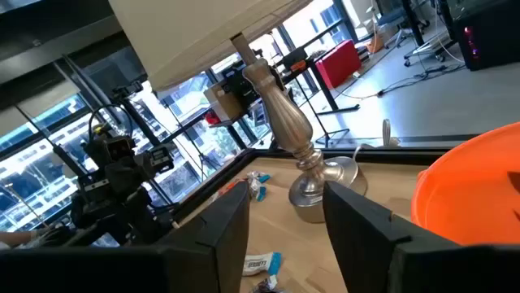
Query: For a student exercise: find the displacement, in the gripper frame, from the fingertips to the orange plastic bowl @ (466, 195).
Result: right: 14.4 cm, then down: 4.9 cm, then forward: 7.8 cm
